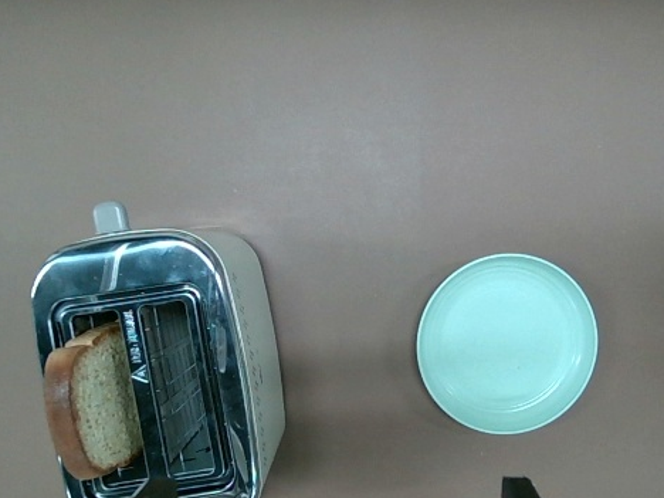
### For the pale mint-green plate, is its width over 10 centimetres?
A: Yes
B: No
A

